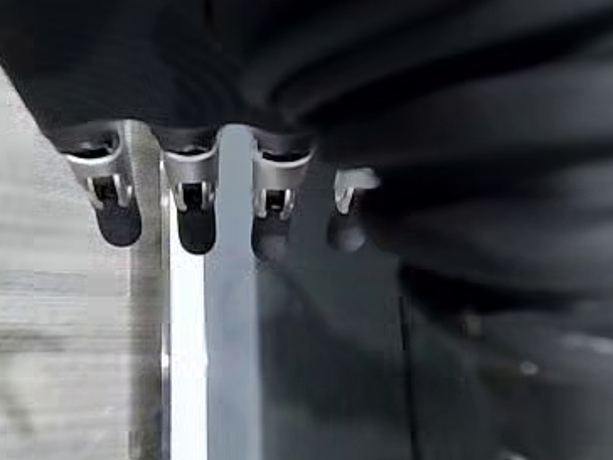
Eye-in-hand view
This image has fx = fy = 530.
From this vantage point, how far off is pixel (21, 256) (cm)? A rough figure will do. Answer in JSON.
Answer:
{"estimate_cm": 59}
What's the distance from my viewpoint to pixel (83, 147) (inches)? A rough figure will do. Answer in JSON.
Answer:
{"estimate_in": 5}
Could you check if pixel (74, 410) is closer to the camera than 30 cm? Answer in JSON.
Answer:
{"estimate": false}
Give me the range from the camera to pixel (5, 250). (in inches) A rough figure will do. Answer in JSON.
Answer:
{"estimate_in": 23}
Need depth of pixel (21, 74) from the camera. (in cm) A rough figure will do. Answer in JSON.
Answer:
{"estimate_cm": 9}
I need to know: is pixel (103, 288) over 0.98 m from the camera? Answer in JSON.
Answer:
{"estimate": false}
